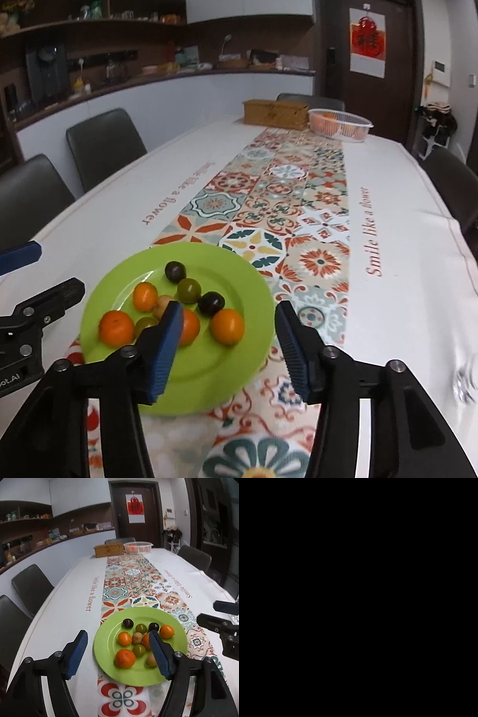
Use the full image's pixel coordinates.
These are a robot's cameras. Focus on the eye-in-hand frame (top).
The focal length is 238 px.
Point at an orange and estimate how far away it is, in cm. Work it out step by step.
Location: (228, 327)
Edge pixels: (214, 338), (241, 316)
Apparent span = sqrt((241 - 214)**2 + (338 - 316)**2) = 35 px
True span ~ 3.3 cm
Distance = focal length * true span / apparent span = 238 * 3.3 / 35 = 22.4 cm
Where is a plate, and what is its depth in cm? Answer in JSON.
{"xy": [248, 285], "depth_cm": 26.2}
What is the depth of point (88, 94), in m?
0.81
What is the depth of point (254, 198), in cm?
43.4
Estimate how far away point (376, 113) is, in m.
1.63
